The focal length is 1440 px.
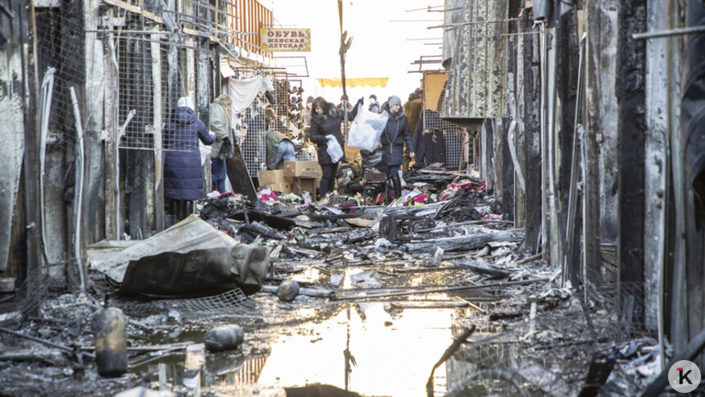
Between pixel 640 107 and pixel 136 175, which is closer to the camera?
pixel 640 107

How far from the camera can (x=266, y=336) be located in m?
9.79

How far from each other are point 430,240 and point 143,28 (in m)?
4.82

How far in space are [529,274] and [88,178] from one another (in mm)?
4225

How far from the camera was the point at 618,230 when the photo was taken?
850cm

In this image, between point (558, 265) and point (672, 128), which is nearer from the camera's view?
point (672, 128)

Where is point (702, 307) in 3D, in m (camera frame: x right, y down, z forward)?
(1.64, 0.51, 6.71)

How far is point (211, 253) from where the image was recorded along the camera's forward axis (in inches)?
466

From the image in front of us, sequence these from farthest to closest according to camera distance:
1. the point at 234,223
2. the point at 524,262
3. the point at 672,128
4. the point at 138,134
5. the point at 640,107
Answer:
the point at 234,223
the point at 138,134
the point at 524,262
the point at 640,107
the point at 672,128

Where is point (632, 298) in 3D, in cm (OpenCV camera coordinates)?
(162, 57, 829)

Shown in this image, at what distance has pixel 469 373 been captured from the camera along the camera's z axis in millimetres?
7832

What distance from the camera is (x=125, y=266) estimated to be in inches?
504

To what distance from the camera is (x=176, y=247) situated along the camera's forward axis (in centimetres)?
1281

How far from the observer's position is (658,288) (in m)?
6.76

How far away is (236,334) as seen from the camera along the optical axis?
9.02 m

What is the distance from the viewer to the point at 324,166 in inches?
1264

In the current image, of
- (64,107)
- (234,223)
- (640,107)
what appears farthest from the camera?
(234,223)

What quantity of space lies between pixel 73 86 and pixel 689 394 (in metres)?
6.68

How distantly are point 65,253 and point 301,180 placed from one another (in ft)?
72.6

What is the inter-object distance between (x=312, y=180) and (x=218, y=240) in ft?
69.0

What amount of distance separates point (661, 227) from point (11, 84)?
16.8ft

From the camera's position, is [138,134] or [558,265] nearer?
[558,265]

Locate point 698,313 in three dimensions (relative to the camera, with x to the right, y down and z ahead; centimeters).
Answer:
(163, 54, 676)
